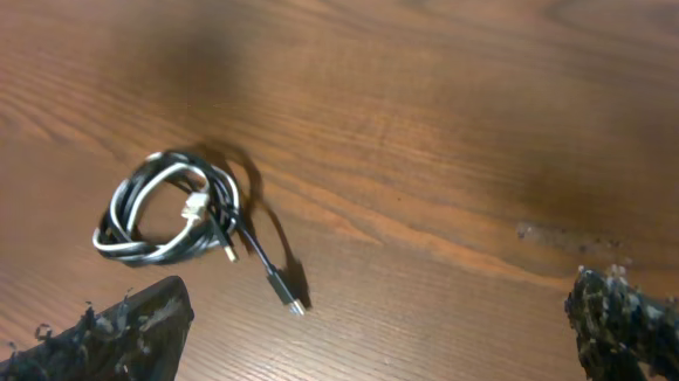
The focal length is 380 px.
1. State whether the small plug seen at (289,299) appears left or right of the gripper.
left
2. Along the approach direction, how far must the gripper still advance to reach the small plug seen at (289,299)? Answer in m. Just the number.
0.155
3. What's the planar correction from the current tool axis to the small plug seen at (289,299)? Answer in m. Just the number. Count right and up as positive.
-0.064, -0.140
